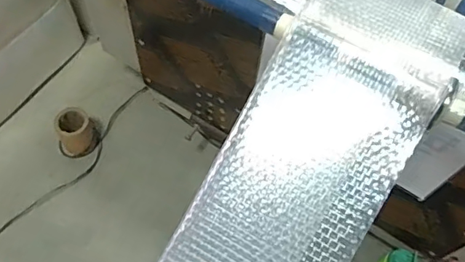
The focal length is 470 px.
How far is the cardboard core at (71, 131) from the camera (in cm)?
144.0
